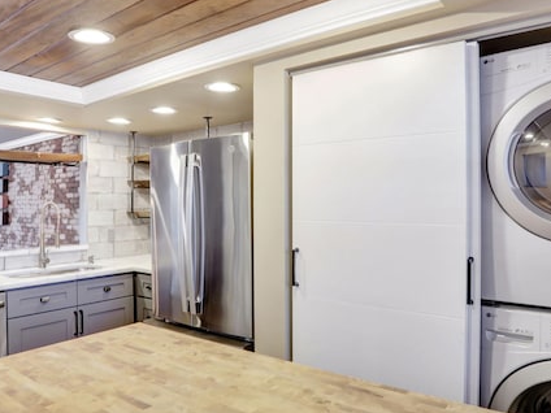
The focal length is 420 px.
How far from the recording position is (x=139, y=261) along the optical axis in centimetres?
397

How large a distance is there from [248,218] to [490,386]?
4.77 ft

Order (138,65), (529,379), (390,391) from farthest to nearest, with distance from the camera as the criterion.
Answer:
(138,65), (529,379), (390,391)

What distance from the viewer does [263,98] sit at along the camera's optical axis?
2173 mm

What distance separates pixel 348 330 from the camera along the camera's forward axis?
1.88 metres

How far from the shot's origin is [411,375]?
1699mm

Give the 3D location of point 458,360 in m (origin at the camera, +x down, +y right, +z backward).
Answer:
(0.59, 0.71, -1.58)

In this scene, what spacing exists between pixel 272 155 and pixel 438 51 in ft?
2.94

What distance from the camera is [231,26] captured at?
6.77 feet

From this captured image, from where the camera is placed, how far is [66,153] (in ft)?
13.3

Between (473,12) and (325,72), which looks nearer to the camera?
(473,12)

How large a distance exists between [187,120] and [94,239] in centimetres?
142

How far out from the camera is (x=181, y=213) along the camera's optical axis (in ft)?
9.21

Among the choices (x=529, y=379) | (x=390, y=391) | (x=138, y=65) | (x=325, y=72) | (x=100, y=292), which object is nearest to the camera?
(x=390, y=391)

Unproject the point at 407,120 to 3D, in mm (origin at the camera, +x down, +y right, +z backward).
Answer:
(-353, 542, -1712)

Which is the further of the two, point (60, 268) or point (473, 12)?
point (60, 268)

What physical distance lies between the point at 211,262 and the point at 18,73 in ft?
5.50

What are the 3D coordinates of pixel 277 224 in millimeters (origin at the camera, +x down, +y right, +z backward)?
(88, 13, -2121)

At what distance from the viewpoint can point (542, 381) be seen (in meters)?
1.47

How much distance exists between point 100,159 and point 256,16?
2661 millimetres

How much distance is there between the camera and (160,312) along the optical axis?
297 centimetres

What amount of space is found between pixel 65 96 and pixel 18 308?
1472 mm

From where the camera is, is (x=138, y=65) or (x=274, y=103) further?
(x=138, y=65)
